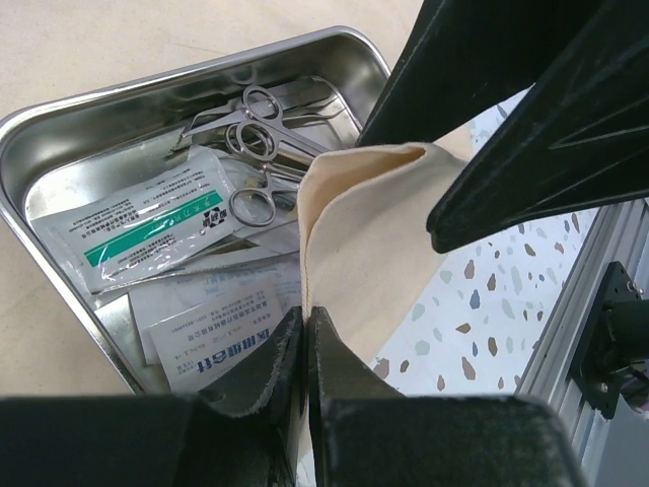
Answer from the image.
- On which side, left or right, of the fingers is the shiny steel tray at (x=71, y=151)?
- Looks like left.
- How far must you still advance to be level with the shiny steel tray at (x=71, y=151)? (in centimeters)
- 7.9cm ahead.
